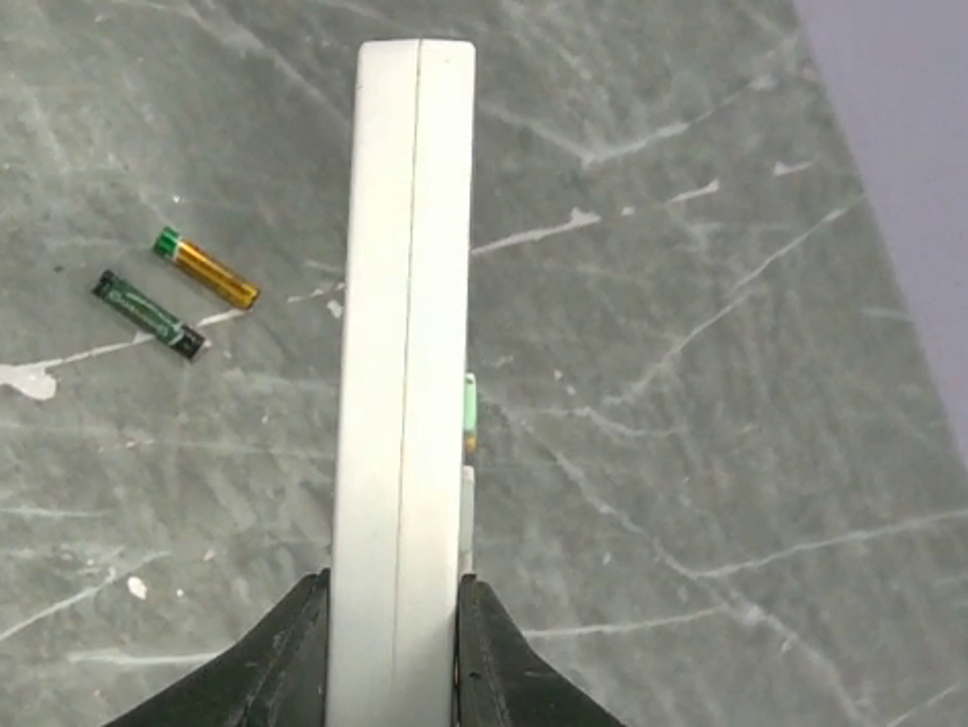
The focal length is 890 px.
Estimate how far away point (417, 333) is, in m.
0.134
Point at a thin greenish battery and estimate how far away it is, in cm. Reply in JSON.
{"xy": [115, 291], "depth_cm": 32.0}
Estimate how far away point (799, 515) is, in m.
0.524
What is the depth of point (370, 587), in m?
0.128
